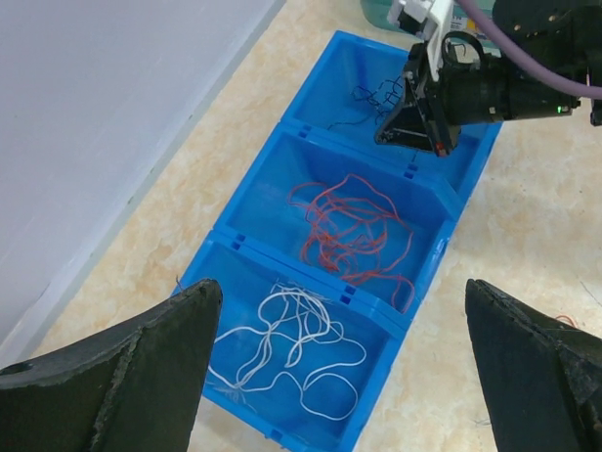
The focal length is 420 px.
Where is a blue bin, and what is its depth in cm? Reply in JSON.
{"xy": [243, 283], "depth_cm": 54.3}
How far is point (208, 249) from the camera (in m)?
0.461
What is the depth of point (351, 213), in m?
0.572
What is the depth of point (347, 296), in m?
0.426
